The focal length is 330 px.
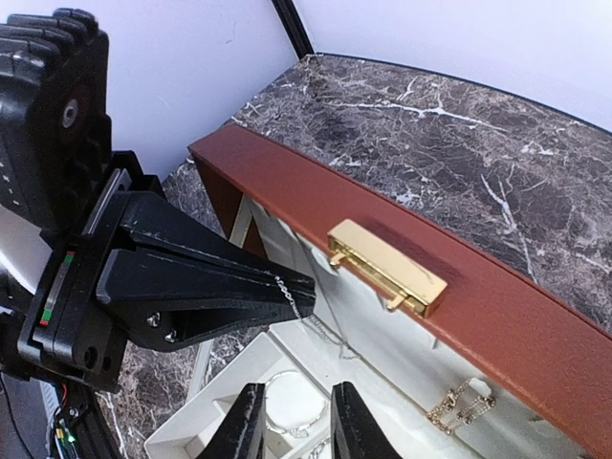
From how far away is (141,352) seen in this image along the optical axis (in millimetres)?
370

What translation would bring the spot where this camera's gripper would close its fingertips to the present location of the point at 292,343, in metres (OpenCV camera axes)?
(-0.005, 0.041, 0.165)

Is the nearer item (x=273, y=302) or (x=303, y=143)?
(x=273, y=302)

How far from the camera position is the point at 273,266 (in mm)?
126

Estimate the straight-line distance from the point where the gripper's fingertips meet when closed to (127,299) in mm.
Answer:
63

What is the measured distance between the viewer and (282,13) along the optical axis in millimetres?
605

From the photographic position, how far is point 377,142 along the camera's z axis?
0.419m

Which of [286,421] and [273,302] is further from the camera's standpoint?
[286,421]

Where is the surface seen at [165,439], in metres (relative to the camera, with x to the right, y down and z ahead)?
(-0.125, 0.199, 0.252)

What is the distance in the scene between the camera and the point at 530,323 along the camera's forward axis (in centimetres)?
6.1

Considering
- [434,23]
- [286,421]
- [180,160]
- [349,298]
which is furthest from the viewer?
[180,160]

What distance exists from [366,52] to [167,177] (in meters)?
0.451

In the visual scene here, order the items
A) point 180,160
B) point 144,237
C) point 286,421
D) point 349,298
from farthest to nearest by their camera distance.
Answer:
point 180,160 > point 286,421 > point 349,298 > point 144,237

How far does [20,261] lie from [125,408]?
13.02 inches

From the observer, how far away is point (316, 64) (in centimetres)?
60.3

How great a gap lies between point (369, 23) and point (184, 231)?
1.853 ft

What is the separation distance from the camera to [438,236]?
0.085 meters

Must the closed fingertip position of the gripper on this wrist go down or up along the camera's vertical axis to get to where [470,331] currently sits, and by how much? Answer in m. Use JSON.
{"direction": "up", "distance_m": 0.029}

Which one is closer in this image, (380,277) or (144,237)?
(380,277)

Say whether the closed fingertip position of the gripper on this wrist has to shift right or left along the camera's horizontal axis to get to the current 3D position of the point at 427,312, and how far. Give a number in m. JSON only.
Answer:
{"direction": "right", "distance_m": 0.029}

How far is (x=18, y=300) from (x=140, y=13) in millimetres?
542

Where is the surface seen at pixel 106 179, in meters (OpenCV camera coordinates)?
(-0.085, -0.023, 0.129)

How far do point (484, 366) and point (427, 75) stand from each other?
52.0 cm

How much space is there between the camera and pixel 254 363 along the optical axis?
0.277 m

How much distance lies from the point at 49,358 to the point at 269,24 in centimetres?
71.7

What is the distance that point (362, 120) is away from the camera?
0.454 metres

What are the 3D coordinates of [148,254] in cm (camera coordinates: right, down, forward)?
(-5.2, 0.9, 10.6)
